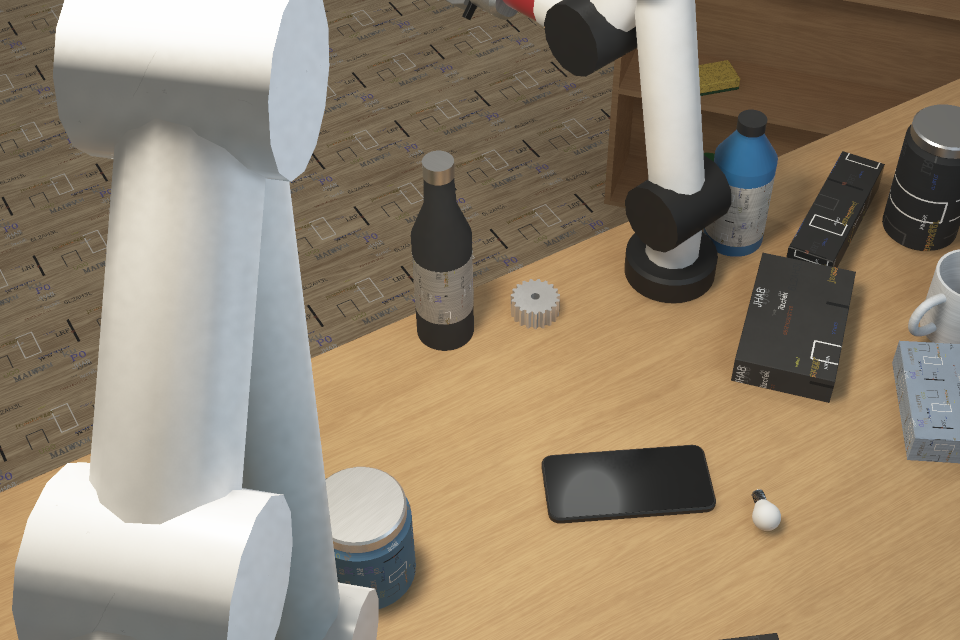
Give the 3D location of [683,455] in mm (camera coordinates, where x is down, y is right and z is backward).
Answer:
(130, 195, -1307)

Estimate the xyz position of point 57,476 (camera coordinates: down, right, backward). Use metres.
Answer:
(0.074, -0.200, -0.645)

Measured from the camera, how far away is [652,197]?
4.501 ft

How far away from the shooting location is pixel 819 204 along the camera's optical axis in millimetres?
1504

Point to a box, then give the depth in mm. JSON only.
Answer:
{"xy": [794, 327], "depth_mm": 1384}

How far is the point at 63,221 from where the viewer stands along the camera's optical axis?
2.897 m

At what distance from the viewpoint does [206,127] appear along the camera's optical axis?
0.620m

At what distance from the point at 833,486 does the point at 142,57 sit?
0.878 m

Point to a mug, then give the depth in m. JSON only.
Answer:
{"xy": [940, 304], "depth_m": 1.379}

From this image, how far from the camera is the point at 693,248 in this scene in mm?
1429

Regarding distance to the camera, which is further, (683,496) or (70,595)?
(683,496)

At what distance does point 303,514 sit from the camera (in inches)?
33.55

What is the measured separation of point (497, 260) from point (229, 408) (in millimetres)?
2174

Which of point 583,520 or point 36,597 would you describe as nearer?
point 36,597

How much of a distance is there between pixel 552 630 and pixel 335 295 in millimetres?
1621

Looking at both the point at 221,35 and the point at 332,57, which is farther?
the point at 332,57

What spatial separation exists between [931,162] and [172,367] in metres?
1.016

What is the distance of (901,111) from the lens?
167.4cm

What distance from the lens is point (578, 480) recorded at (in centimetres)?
128.8
